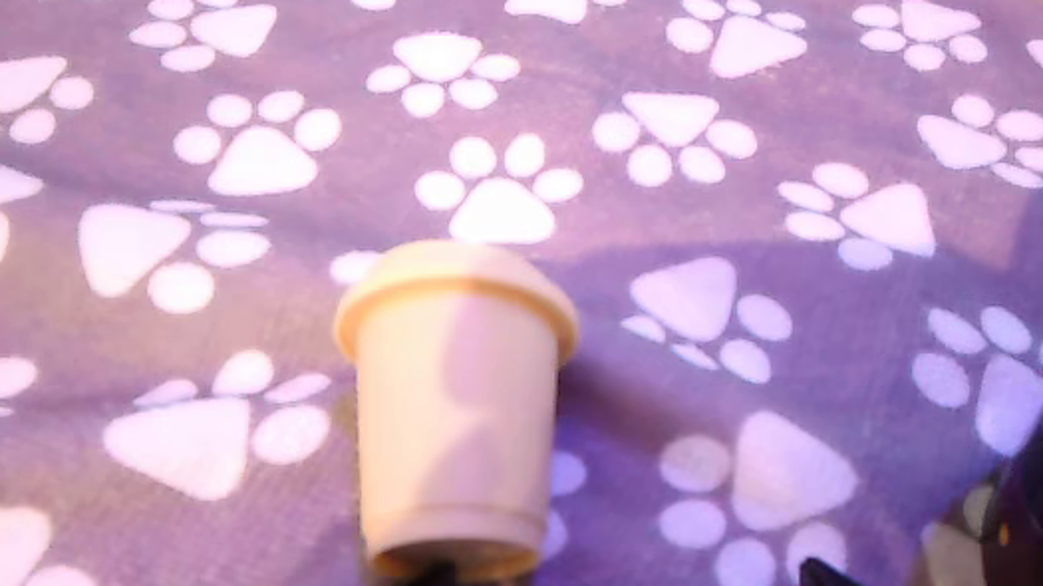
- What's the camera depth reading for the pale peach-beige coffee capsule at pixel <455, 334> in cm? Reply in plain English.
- It's 12 cm away.
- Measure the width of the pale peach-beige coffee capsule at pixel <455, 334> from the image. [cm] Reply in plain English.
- Something like 3 cm.
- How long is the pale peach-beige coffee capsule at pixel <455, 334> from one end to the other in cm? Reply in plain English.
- Best guess, 4 cm.
